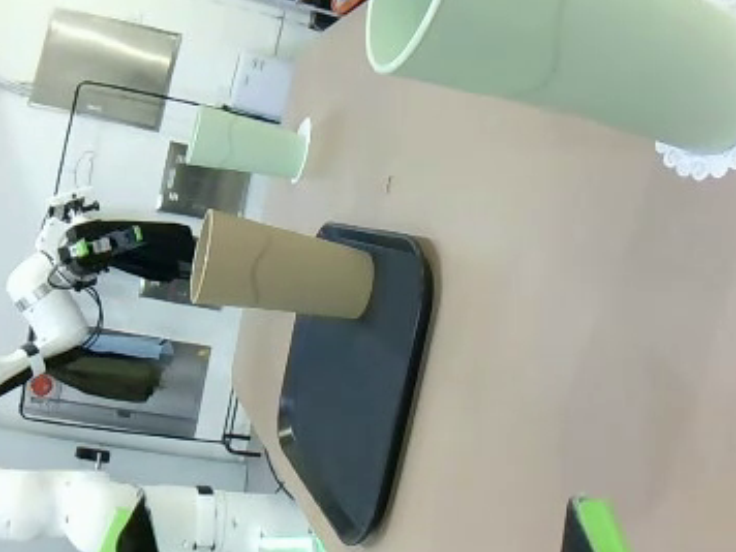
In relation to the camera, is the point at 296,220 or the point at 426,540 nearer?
the point at 426,540

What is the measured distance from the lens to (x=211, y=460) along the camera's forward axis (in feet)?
14.916

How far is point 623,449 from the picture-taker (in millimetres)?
340

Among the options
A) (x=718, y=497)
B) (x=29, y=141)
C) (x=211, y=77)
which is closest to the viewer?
(x=718, y=497)

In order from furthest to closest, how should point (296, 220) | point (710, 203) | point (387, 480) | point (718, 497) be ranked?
1. point (296, 220)
2. point (387, 480)
3. point (710, 203)
4. point (718, 497)

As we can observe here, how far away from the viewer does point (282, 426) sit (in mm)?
864

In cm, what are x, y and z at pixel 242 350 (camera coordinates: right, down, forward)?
(-20.7, 12.3, 122.8)

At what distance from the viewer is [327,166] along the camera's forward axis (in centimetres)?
92.7

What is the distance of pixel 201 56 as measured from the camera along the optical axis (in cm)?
438.7

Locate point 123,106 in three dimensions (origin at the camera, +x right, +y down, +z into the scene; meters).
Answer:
(-1.456, -1.023, 4.252)

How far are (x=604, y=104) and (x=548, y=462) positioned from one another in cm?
20.3

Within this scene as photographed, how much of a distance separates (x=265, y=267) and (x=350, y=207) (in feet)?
0.625

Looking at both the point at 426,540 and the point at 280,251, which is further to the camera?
the point at 280,251

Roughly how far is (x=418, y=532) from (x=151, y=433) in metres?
4.248

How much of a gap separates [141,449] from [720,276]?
452.8 cm

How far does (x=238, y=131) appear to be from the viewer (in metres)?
1.034

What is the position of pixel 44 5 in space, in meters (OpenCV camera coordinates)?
(-1.955, -1.670, 4.089)

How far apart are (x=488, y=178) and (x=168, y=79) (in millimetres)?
4168

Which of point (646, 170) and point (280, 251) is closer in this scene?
point (646, 170)

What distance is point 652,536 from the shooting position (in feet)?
1.007

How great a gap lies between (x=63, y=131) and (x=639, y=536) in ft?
14.422

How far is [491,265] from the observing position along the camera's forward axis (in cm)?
49.6

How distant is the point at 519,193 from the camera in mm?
479
